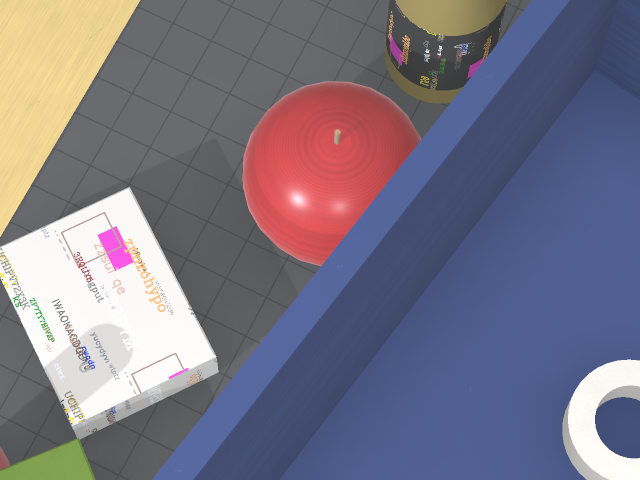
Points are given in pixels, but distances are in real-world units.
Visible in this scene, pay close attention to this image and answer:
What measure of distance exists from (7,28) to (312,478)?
0.876 metres

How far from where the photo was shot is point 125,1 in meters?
1.656

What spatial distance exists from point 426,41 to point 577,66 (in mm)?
68

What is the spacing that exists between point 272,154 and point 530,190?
0.133 m

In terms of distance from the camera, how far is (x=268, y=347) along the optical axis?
701 mm

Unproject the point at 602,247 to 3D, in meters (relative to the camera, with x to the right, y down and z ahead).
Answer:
(0.127, 0.003, 0.893)

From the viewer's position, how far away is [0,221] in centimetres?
158.9

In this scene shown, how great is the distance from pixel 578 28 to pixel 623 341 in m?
0.152

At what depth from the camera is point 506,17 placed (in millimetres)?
934

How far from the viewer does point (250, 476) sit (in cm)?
78.5

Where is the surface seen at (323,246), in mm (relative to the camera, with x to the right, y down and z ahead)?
(1, 3, 841)

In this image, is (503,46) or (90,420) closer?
(503,46)

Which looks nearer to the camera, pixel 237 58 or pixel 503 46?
pixel 503 46

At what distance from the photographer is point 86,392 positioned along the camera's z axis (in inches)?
33.19

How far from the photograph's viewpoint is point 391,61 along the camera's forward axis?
909 mm

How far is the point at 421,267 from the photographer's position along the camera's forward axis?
2.740 ft

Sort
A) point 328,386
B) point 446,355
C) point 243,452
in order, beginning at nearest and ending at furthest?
point 243,452, point 328,386, point 446,355

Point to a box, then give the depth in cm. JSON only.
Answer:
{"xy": [105, 313], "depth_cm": 85.5}
